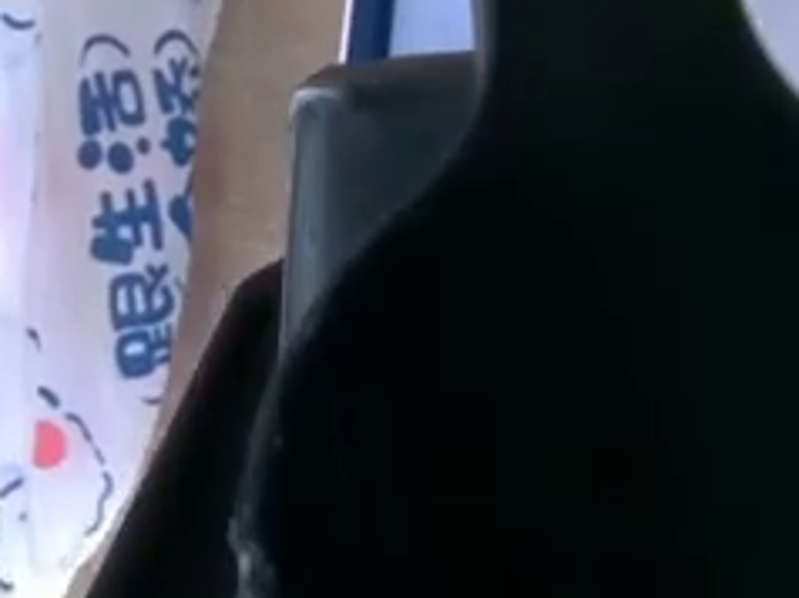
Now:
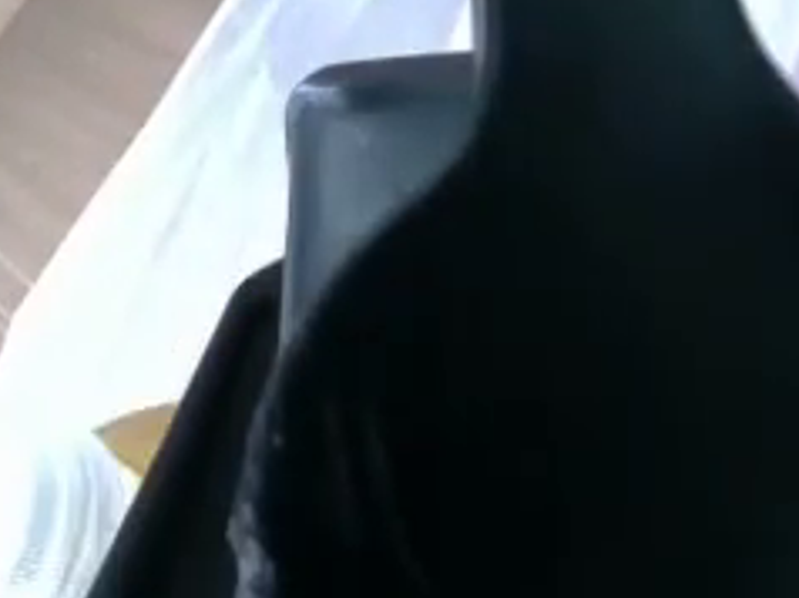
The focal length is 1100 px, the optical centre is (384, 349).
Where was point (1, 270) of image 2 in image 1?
out of view
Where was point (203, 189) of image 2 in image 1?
out of view
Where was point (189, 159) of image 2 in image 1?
out of view
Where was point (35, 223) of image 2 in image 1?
out of view
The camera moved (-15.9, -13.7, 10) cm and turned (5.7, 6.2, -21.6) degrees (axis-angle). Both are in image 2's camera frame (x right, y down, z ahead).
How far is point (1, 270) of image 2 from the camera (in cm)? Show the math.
In image 1: out of view, so can't triangulate
Estimated depth ≈ 47.6 cm
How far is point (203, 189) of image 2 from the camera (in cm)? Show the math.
In image 1: out of view, so can't triangulate
Estimated depth ≈ 28.9 cm
